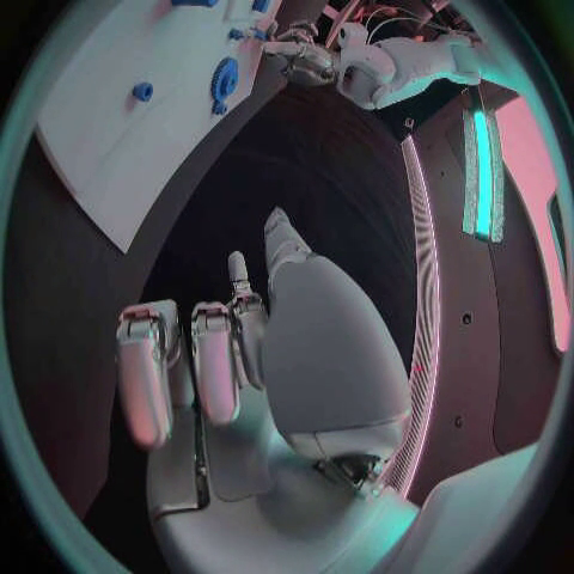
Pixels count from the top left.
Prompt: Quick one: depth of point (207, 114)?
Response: 19.4 centimeters

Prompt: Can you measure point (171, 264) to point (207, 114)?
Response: 23.2 centimeters

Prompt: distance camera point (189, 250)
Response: 29.2 centimeters

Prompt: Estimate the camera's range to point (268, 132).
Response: 40.2 centimeters

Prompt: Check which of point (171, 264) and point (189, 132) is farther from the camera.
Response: point (171, 264)

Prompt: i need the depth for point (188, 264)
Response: 28.8 centimeters

